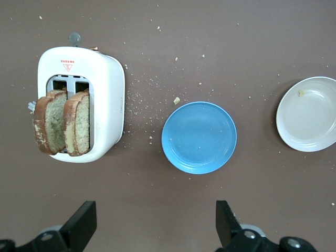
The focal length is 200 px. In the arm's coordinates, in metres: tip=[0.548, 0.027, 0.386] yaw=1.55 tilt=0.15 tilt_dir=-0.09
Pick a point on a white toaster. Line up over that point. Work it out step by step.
White toaster: pixel (107, 89)
Where the gripper would land: (167, 116)
Offset right in the picture ≈ -0.109 m
Offset up in the picture ≈ 0.083 m
Picture right, in the arm's axes = (cos(yaw), sin(yaw)) = (cos(1.55), sin(1.55)) = (0.021, 1.000)
Picture up, in the arm's axes = (-sin(yaw), cos(yaw)) = (-1.000, 0.021)
Move = offset right × picture right + offset up × picture up = -0.109 × (0.021, 1.000) + 0.083 × (-1.000, 0.021) = (-0.085, -0.107) m
Target = tip + move = (0.548, 0.027) + (-0.085, -0.107) = (0.463, -0.080) m
Length of the move = √((-0.085)² + (-0.107)²) = 0.137 m
Lined up before the move (within 0.02 m)? 0.137 ≥ 0.02, so no
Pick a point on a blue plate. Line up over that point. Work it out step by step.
Blue plate: pixel (199, 138)
Where the gripper would land: (167, 116)
Offset right in the picture ≈ 0.085 m
Offset up in the picture ≈ -0.061 m
Picture right, in the arm's axes = (cos(yaw), sin(yaw)) = (cos(1.55), sin(1.55)) = (0.021, 1.000)
Picture up, in the arm's axes = (-sin(yaw), cos(yaw)) = (-1.000, 0.021)
Move = offset right × picture right + offset up × picture up = 0.085 × (0.021, 1.000) + (-0.061) × (-1.000, 0.021) = (0.063, 0.084) m
Target = tip + move = (0.548, 0.027) + (0.063, 0.084) = (0.611, 0.111) m
Length of the move = √(0.063² + 0.084²) = 0.105 m
Lined up before the move (within 0.02 m)? 0.105 ≥ 0.02, so no
